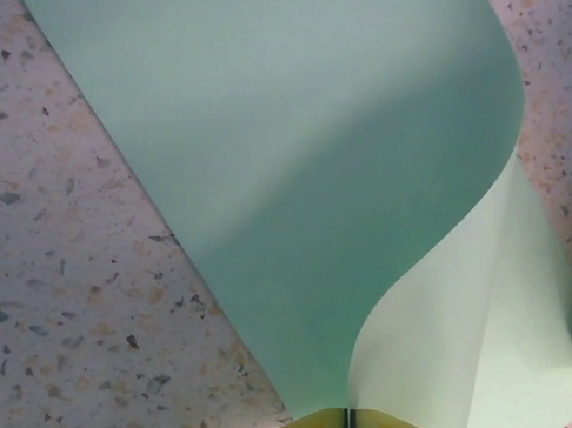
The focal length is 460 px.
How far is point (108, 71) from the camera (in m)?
0.106
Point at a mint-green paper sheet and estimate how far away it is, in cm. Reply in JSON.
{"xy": [317, 134], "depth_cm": 12.0}
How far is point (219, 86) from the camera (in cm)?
11.3
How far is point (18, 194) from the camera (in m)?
0.103
